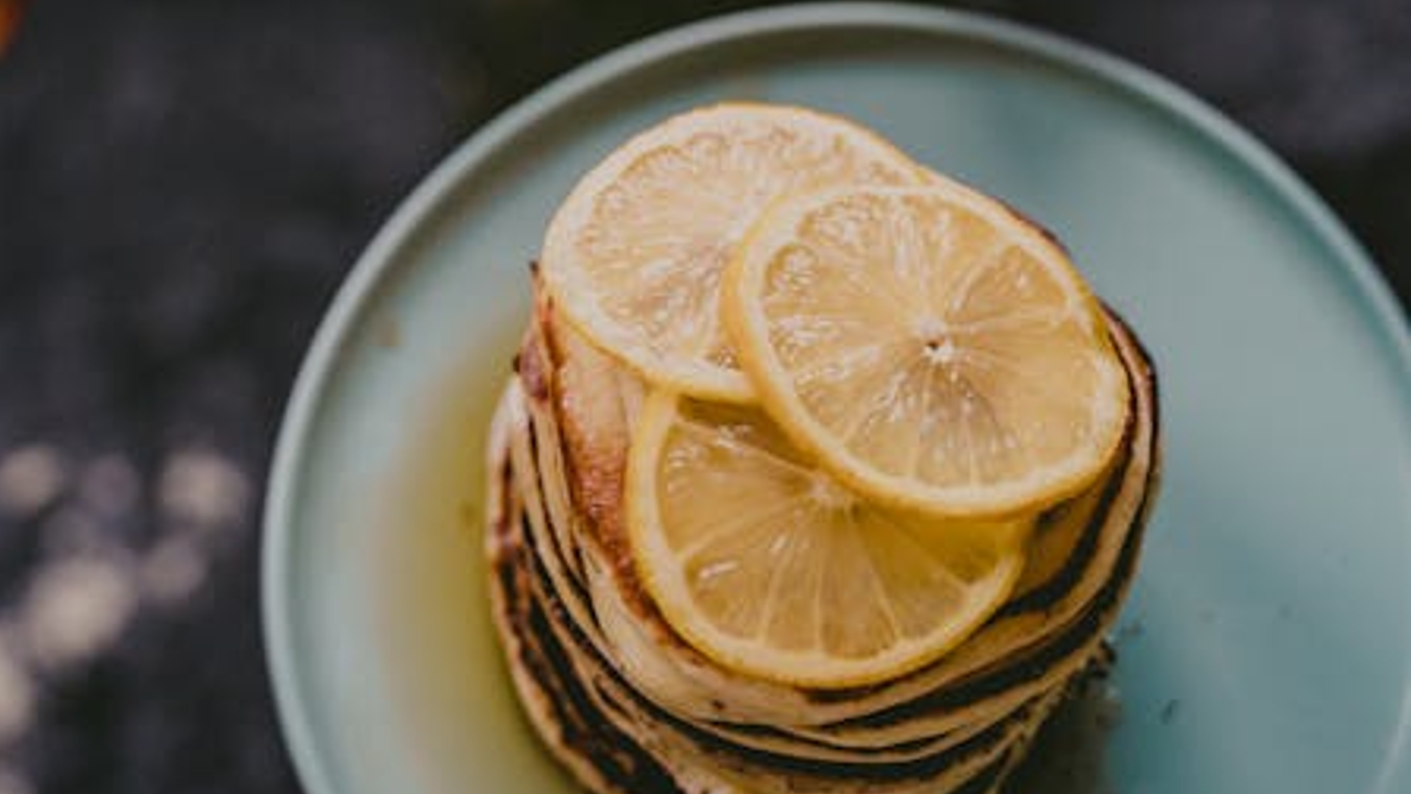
Say which is more distant from the camera: the pancake at column 770, row 742 or the surface at column 1088, row 187. -> the surface at column 1088, row 187
What is the true 3D distance from the lemon slice at column 927, row 348 to the pancake at column 770, row 742? -> 72 millimeters
Depth-wise, which is further back, the lemon slice at column 927, row 348 or the surface at column 1258, row 218? -> the surface at column 1258, row 218
Tell me how far into the scene the surface at column 851, row 584 sits, measured from the camera. -> 550 millimeters
depth of the surface at column 499, row 754 -> 623 millimeters
Report the point-to-point distance between the surface at column 499, row 754 and the surface at column 1258, row 218. -> 181 millimeters
